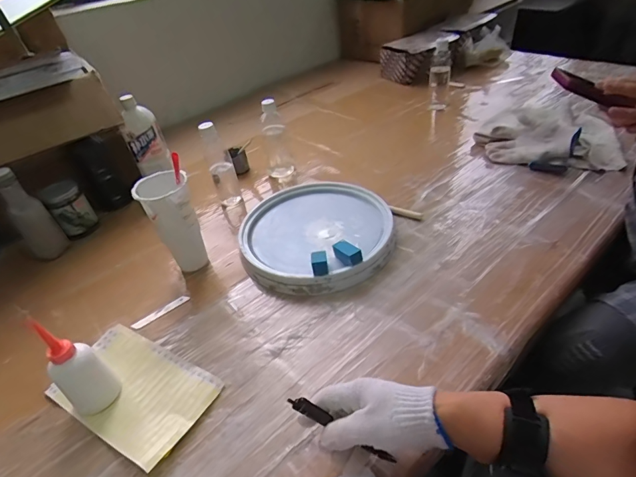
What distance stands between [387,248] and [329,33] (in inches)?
58.36

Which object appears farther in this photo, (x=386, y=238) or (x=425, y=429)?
(x=386, y=238)

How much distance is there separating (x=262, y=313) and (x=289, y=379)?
14.0cm

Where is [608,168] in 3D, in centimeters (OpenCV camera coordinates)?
(66.8, -16.0, 89.8)

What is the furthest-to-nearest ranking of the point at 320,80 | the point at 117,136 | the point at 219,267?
the point at 320,80
the point at 117,136
the point at 219,267

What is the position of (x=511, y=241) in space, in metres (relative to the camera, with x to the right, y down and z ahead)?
(0.366, 0.006, 0.739)

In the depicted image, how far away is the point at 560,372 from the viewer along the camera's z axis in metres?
0.603

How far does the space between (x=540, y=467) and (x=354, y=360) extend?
0.262 meters

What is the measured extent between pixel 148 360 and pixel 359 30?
1579 millimetres

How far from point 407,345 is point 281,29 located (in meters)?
1.650

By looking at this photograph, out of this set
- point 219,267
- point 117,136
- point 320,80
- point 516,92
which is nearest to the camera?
point 219,267

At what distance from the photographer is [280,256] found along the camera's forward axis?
2.385 feet

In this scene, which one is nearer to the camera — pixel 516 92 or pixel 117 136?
pixel 117 136

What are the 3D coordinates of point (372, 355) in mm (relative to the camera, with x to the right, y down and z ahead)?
(78, 168, 564)

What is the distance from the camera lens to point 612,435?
33.3 cm

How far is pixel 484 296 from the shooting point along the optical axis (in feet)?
2.041

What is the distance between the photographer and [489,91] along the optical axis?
157.3cm

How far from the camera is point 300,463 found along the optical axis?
457 mm

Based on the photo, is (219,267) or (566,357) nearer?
(566,357)

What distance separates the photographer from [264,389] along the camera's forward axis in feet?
1.764

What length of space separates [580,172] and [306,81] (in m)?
1.396

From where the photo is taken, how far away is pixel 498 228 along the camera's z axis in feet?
2.540

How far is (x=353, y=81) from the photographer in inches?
73.79
